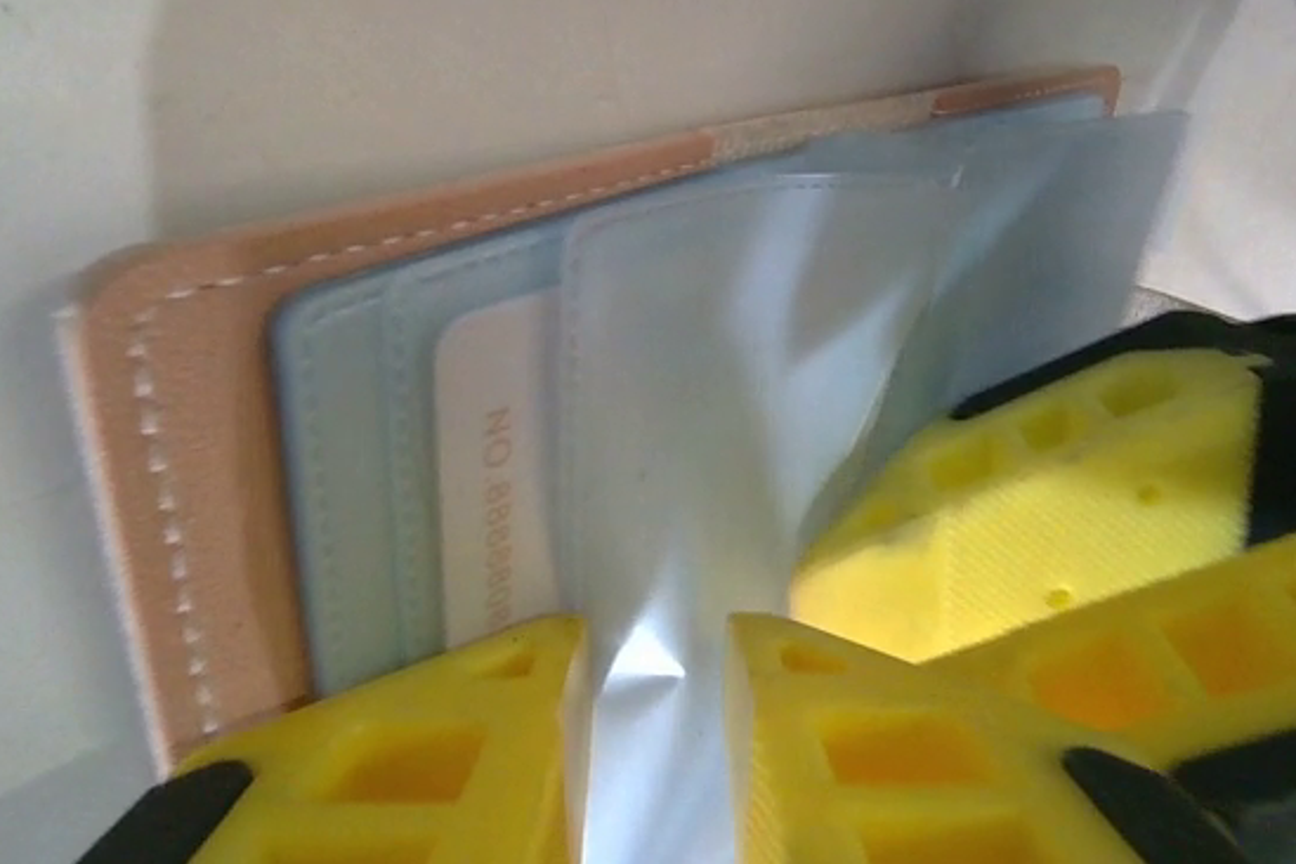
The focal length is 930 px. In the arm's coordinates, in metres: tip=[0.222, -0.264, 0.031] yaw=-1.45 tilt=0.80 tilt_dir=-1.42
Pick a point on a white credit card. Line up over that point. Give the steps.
White credit card: at (494, 352)
Going straight down, the gripper lands at: (595, 616)
Offset right in the picture ≈ -0.009 m
Offset up in the picture ≈ 0.034 m
Picture right, in the arm's axes = (cos(yaw), sin(yaw)) = (cos(-1.45), sin(-1.45)) = (0.121, -0.993)
Picture up, in the arm's axes = (-sin(yaw), cos(yaw)) = (0.993, 0.121)
Move = offset right * picture right + offset up * picture up = -0.009 * (0.121, -0.993) + 0.034 * (0.993, 0.121) = (0.033, 0.013) m
Goal = tip + move = (0.222, -0.264) + (0.033, 0.013) = (0.255, -0.251) m
Distance to move = sqrt(0.033^2 + 0.013^2) = 0.035 m
Lined up before moving (within 0.02 m)? 0.035 >= 0.02, so no
